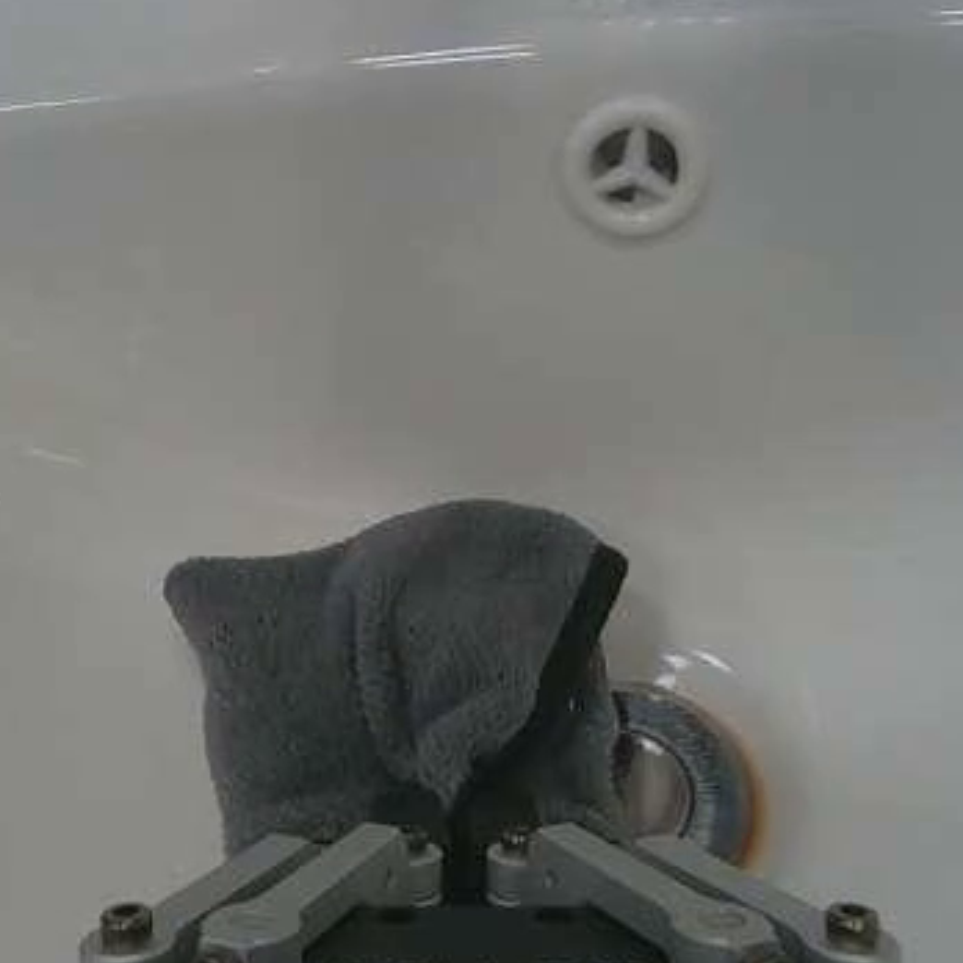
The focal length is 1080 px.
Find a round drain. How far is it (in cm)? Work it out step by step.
Location: (635, 156)
Edge pixels: (563, 167), (704, 167)
Apparent size = 704 − 563 = 141 px
Physical size ≈ 2.8 cm
Distance from the camera = focal length × physical size / apparent size = 1080 × 2.8 / 141 = 21.4 cm
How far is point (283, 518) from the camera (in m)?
0.277
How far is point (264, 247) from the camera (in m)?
0.246
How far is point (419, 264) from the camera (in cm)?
24.0
